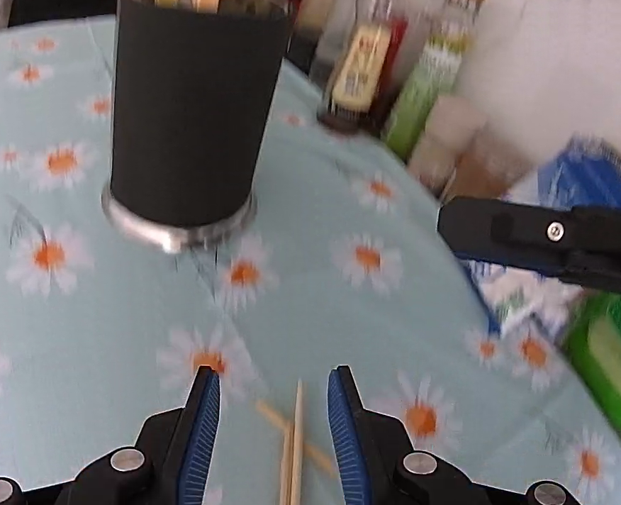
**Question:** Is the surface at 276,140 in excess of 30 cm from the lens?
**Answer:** yep

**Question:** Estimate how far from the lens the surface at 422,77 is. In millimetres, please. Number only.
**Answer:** 409

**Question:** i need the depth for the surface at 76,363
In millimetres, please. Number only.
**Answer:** 213

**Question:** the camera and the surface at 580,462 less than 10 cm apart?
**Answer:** nope

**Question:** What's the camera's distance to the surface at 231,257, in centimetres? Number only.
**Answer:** 30.1

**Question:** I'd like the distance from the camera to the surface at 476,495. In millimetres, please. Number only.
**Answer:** 68

